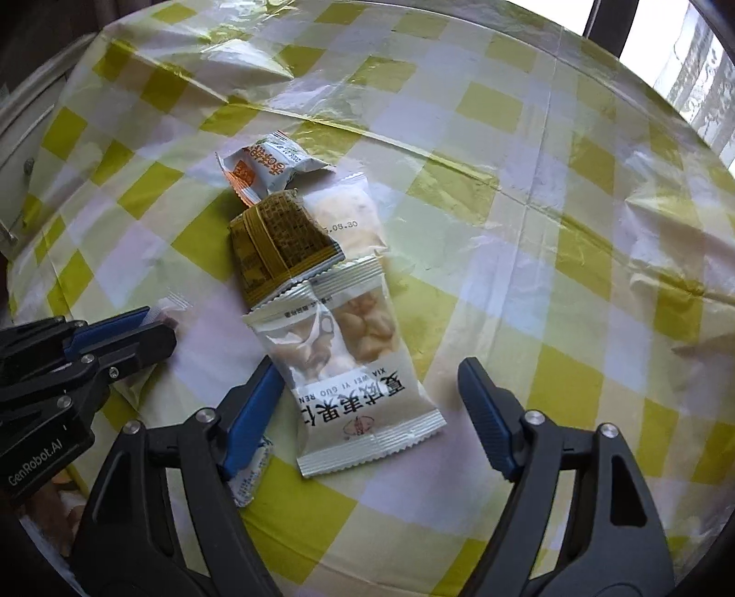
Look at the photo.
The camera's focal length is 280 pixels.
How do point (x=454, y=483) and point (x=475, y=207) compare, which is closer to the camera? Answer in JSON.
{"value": "point (x=454, y=483)"}
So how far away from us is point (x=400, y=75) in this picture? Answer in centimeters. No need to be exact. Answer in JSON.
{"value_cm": 22}
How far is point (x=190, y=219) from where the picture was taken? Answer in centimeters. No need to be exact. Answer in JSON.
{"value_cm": 16}
